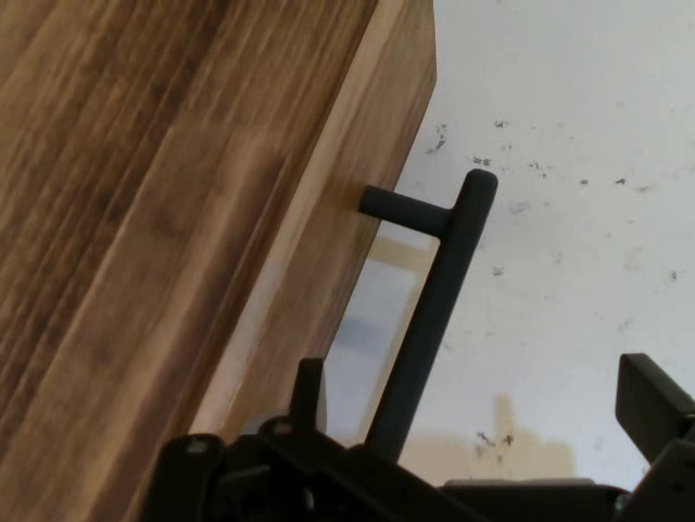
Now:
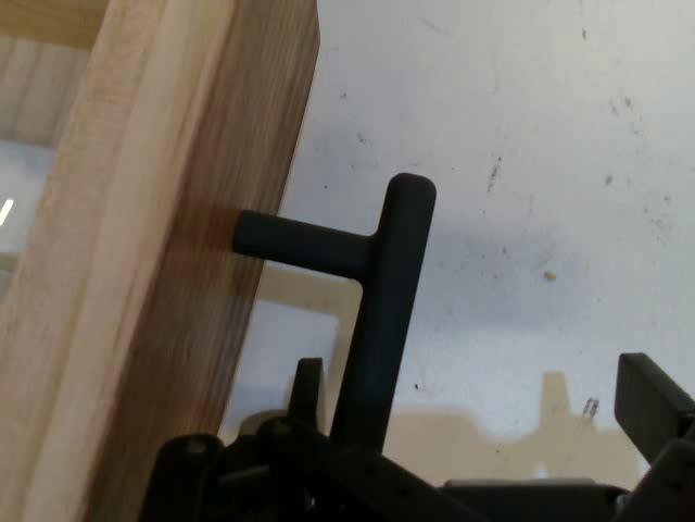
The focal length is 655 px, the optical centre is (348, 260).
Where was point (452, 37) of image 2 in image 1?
out of view
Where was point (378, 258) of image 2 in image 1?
moved
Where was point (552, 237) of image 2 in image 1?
out of view
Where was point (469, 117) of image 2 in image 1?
out of view
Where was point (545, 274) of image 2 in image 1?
out of view
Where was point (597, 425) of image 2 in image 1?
out of view
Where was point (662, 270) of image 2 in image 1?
out of view
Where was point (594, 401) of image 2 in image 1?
out of view
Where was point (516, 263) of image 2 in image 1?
out of view
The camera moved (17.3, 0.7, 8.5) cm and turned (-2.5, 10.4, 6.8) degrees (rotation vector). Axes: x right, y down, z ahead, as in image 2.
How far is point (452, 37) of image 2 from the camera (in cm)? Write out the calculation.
Match in image 1: out of view, so can't triangulate
Depth by eye ≈ 28.2 cm
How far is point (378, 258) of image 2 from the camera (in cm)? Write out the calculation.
Match in image 1: it moved, so can't triangulate
Depth by eye ≈ 16.9 cm
